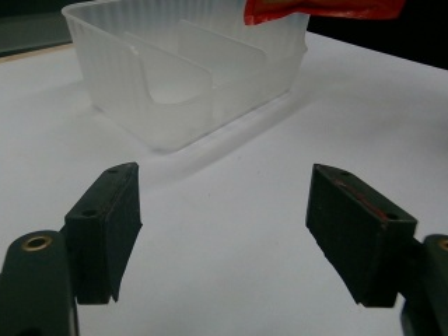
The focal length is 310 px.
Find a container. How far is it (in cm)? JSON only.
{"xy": [182, 67], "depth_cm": 27.4}
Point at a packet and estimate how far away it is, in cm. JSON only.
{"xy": [387, 13], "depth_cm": 28.9}
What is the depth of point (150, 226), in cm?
20.9
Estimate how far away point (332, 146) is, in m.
0.291
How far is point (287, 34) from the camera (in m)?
0.355
